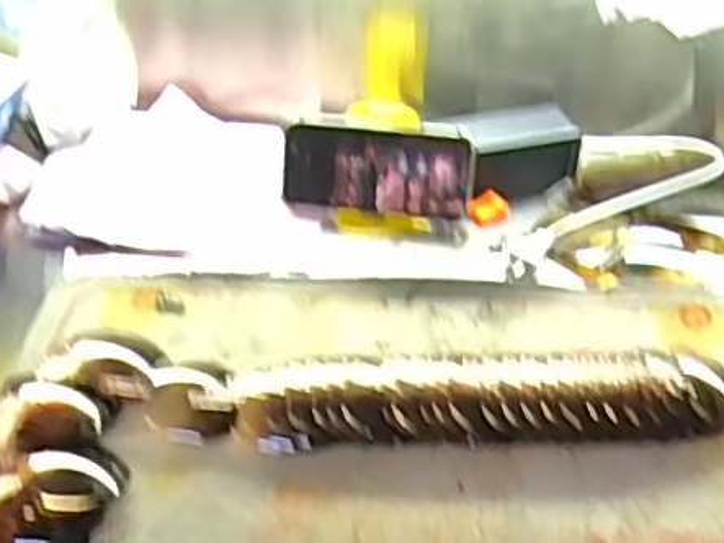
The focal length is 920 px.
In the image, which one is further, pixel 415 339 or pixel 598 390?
pixel 415 339

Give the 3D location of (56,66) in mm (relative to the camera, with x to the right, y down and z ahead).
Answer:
(-282, -189, 861)

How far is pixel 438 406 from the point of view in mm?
556

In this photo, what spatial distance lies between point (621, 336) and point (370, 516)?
22.9 cm

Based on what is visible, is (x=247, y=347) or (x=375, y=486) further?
(x=247, y=347)

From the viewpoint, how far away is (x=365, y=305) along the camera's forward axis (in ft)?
2.182

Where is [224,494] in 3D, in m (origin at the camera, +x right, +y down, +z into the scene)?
(-0.078, 0.127, 0.530)

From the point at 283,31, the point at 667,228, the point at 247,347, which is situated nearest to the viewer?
the point at 247,347

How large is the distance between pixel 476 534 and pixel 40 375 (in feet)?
0.925

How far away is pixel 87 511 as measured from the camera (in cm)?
52.3

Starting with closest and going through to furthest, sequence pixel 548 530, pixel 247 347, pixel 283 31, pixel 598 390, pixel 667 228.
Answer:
pixel 548 530, pixel 598 390, pixel 247 347, pixel 667 228, pixel 283 31

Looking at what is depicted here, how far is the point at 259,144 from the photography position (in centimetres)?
81.9

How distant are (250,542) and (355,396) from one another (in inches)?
4.24

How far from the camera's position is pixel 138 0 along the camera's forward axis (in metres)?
0.998

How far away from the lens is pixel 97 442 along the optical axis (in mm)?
572

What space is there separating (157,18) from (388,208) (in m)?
0.424

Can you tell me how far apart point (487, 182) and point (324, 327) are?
216 millimetres

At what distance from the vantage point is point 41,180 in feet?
2.562

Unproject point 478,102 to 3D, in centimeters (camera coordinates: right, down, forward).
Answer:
(11.1, -16.2, 88.3)

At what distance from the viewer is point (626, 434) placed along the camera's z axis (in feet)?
1.839

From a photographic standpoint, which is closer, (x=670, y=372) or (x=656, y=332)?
(x=670, y=372)

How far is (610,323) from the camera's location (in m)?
0.644

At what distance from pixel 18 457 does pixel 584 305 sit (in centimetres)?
38.8
